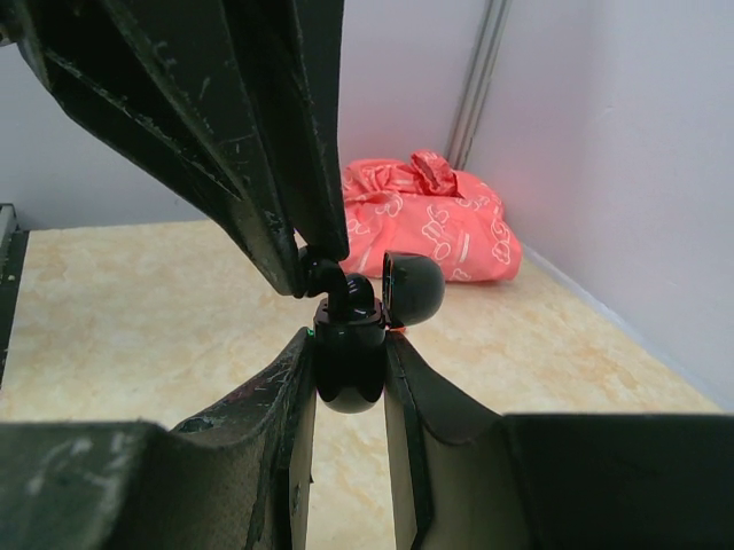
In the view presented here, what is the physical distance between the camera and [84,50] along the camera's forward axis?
96 millimetres

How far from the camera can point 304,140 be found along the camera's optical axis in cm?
10.5

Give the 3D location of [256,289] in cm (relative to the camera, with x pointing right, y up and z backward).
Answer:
(-13.7, -1.3, -55.8)

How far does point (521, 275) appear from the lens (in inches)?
27.80

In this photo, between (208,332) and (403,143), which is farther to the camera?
(403,143)

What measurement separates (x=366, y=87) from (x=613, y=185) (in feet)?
1.354

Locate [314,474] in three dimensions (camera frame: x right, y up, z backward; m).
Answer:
(-0.042, -0.160, -0.365)

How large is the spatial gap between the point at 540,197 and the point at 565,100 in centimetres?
15.4

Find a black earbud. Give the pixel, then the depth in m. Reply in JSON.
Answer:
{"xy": [330, 279], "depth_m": 0.131}

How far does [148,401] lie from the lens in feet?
1.294

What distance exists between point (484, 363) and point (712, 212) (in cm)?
32.6

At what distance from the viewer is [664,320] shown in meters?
0.591

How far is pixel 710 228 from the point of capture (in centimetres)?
53.0

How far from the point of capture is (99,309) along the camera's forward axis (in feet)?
1.572

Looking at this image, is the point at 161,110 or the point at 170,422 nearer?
the point at 161,110

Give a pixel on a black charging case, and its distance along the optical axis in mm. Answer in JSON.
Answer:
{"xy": [350, 364], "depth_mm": 124}

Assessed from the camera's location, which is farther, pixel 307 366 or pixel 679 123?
pixel 679 123

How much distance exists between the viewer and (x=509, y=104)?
0.783 m

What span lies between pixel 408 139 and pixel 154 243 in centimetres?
48.5
